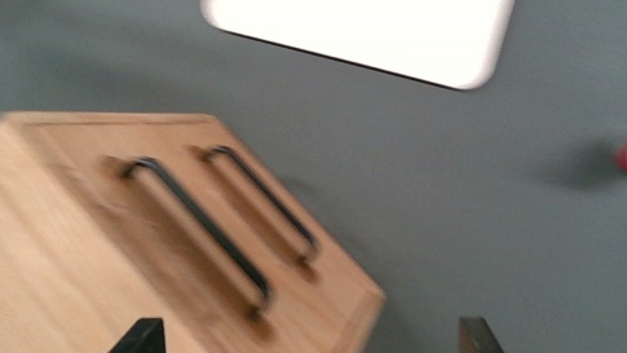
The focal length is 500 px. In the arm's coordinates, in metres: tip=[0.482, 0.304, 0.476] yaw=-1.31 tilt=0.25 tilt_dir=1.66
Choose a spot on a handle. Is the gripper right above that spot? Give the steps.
Handle: pixel (221, 149)
Where the gripper would land: (429, 163)
Error right in the image ≈ -0.220 m
Error up in the image ≈ 0.029 m
Image right, in the arm's axes = (cos(yaw), sin(yaw)) = (cos(-1.31), sin(-1.31)) = (0.258, -0.966)
Image up, in the arm's axes = (-sin(yaw), cos(yaw)) = (0.966, 0.258)
Move = error right × image right + error up × image up = -0.220 × (0.258, -0.966) + 0.029 × (0.966, 0.258) = (-0.029, 0.220) m
Goal = tip + move = (0.482, 0.304) + (-0.029, 0.220) = (0.453, 0.524) m
Distance to move = √((-0.029)² + 0.220²) = 0.222 m
Lined up (within 0.02 m)? 0.222 ≥ 0.02, so no
